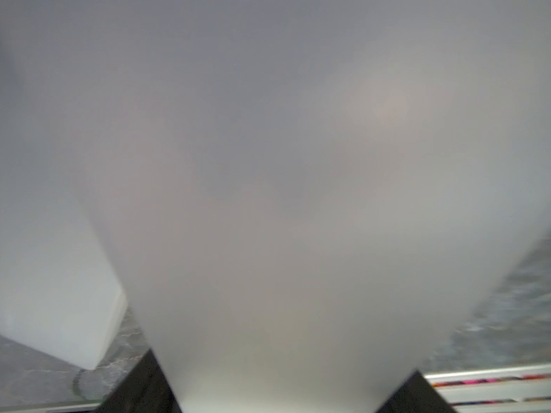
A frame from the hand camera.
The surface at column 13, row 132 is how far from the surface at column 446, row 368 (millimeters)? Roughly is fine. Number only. 284
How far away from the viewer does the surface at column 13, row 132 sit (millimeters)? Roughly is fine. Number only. 91
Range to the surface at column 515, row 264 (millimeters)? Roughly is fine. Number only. 133
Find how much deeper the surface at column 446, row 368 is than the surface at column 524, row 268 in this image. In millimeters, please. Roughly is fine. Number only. 45
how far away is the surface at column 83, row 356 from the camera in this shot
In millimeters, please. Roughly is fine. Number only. 160
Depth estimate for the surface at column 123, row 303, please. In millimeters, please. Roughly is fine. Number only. 143
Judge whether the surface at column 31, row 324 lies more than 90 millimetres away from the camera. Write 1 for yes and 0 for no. 1
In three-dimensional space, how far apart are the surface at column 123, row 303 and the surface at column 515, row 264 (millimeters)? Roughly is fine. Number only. 225
